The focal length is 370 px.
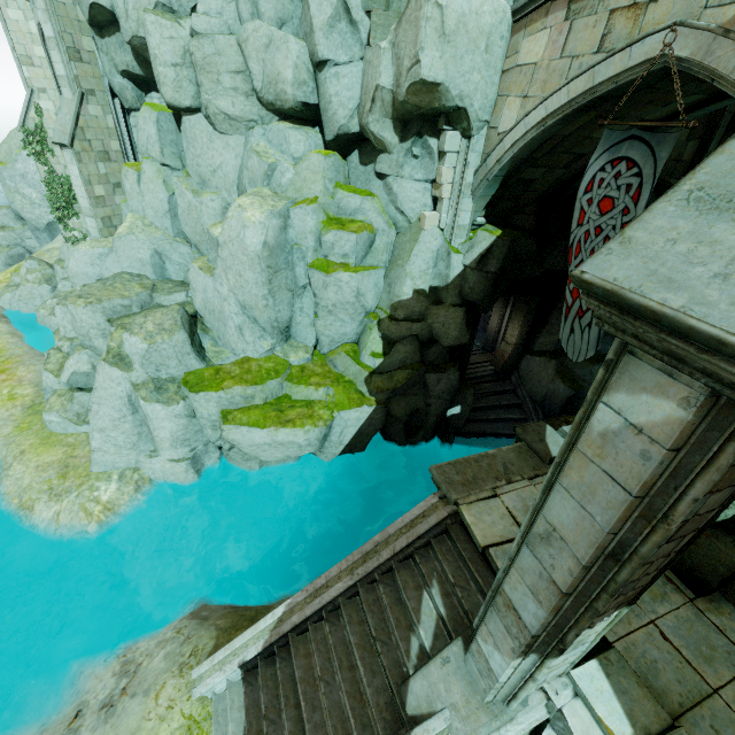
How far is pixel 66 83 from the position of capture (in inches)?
541

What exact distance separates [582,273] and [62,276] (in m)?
27.5

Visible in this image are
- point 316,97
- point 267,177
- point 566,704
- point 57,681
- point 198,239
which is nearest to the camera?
point 566,704

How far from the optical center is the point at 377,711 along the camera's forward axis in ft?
17.6

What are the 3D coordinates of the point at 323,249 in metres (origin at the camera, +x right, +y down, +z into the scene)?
(-1.51, -4.02, 12.55)

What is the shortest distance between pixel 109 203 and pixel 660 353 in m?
20.4

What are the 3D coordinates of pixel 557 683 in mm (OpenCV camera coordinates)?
(2323, 3867, 4492)

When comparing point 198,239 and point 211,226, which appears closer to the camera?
point 211,226

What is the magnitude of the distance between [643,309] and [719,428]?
90 cm

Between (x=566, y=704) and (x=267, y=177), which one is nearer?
(x=566, y=704)

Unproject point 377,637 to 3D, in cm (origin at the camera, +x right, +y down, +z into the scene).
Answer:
(16, 435, 591)

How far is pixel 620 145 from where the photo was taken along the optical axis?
22.7 feet

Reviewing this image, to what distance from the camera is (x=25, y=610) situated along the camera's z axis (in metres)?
9.32

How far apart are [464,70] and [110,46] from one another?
13.7m

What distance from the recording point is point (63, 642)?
347 inches

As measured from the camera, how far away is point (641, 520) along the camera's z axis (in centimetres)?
249

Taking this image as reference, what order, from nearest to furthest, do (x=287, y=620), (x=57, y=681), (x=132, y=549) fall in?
(x=287, y=620) → (x=57, y=681) → (x=132, y=549)

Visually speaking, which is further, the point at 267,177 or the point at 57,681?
the point at 267,177

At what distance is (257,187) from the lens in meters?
12.9

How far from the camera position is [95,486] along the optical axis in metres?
11.6

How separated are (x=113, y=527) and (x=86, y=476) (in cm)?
206

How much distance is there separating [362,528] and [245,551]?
364 cm

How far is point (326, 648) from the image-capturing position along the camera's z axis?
20.8 feet
